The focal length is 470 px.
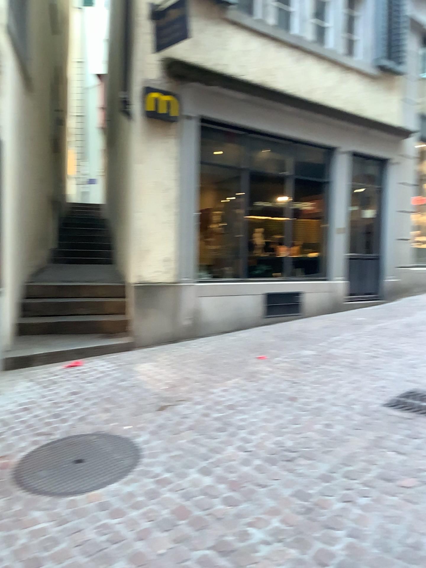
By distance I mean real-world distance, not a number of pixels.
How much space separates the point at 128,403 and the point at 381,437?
1816mm

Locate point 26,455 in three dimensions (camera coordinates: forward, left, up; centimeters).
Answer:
(284, 111, -106)

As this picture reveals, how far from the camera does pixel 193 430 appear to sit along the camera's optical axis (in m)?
3.11

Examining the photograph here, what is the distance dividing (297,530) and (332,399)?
1.62 meters

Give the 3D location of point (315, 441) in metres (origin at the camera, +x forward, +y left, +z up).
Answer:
(2.89, -0.63, -1.00)

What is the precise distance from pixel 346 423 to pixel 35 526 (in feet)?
6.43

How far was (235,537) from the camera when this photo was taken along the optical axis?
205cm

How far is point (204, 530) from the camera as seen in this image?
210 cm

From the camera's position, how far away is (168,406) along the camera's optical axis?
3.54 meters

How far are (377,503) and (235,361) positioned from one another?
248 cm

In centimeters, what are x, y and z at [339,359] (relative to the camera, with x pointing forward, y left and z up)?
(457, -123, -79)

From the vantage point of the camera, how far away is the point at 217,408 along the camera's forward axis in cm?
347

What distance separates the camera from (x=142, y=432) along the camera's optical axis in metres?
3.11

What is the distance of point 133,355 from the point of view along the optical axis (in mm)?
4910

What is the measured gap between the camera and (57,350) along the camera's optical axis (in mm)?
4867

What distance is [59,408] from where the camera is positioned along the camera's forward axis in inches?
139

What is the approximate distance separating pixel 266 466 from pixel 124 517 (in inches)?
32.3
